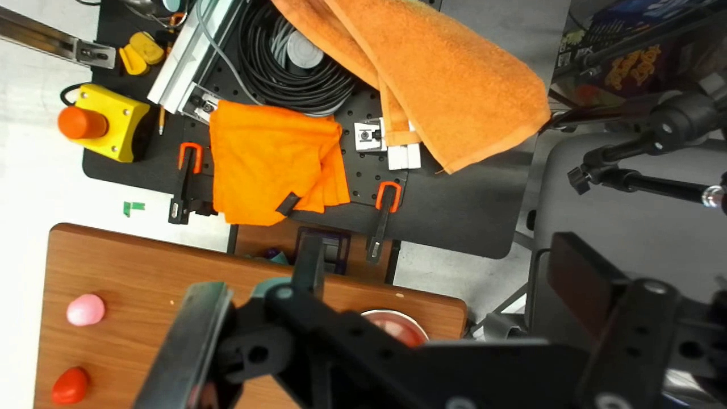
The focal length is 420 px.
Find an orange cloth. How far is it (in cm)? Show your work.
Location: (276, 152)
Endpoints: (215, 164), (342, 159)
Span in pixels = sqrt((342 - 215)^2 + (164 - 159)^2) = 127 px
Physical span: about 16.4 cm
Distance = focal length * physical span / span in pixels = 420 * 16.4 / 127 = 54.2 cm
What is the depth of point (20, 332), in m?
1.497
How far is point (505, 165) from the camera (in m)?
0.546
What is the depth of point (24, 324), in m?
1.491
